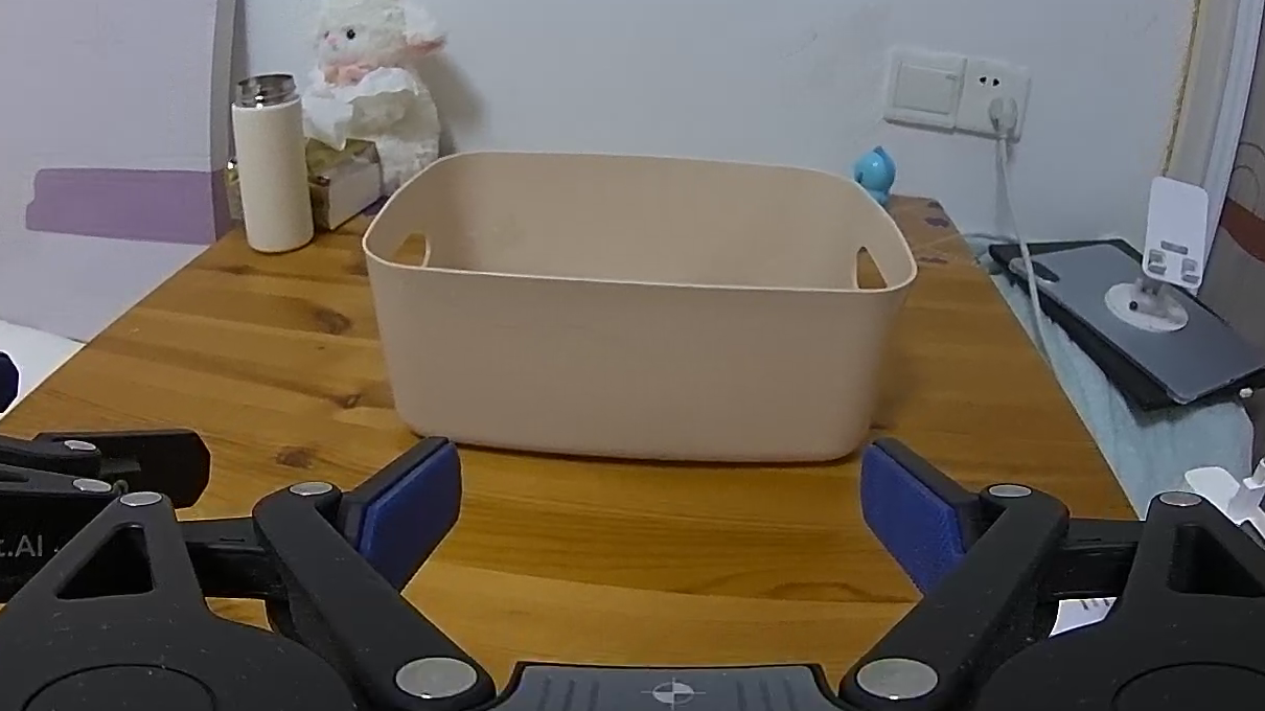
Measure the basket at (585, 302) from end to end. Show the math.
True span ~ 26.4 cm
Edges: (374, 293), (892, 319)
Span in the image = sqrt((892 - 374)**2 + (319 - 293)**2) = 519 px
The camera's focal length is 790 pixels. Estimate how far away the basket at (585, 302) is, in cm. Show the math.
Depth = focal length * true span / span in the image = 790 * 26.4 / 519 = 40.2 cm
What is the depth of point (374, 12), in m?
0.752
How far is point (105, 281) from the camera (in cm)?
87.4
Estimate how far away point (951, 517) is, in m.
0.098
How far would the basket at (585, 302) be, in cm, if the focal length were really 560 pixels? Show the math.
Depth = focal length * true span / span in the image = 560 * 26.4 / 519 = 28.5 cm
